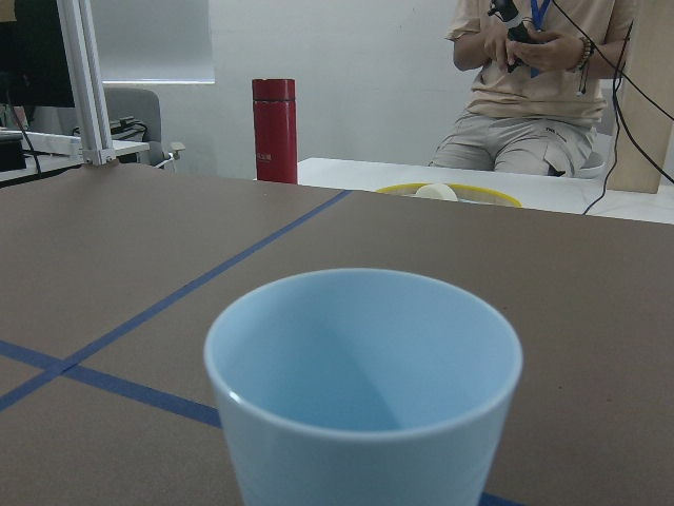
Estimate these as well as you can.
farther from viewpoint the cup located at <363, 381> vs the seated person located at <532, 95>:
The seated person
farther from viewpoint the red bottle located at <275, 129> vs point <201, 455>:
The red bottle located at <275, 129>
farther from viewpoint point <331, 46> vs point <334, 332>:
Point <331, 46>
